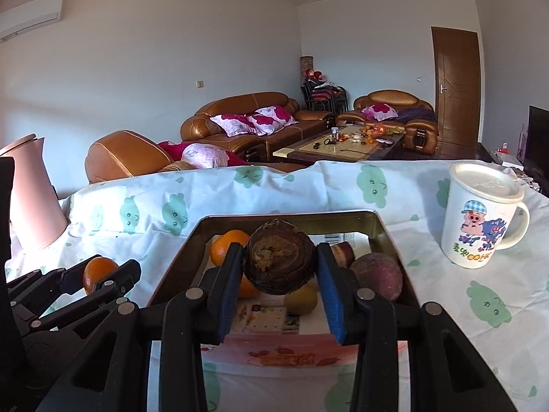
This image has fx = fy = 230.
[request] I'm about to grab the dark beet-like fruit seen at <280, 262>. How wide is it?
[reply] ~3.5 centimeters.
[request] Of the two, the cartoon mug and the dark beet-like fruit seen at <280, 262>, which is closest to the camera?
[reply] The dark beet-like fruit.
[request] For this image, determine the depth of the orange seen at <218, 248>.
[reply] ~21.9 centimeters.
